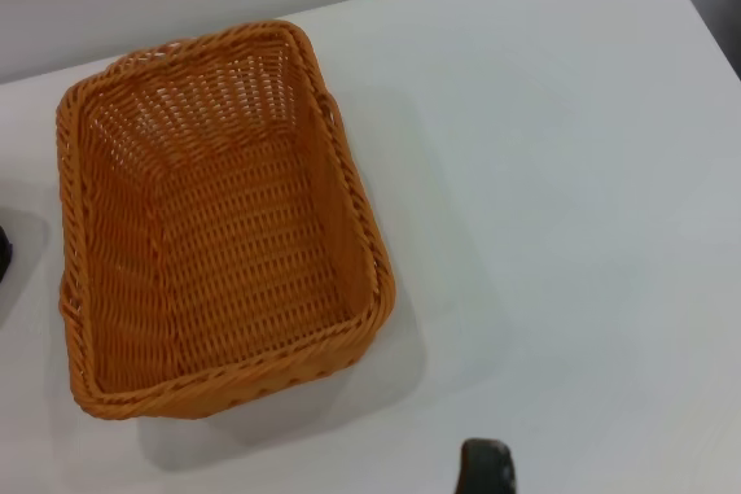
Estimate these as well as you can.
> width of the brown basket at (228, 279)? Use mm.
199 millimetres
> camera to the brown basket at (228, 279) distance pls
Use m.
0.593 metres
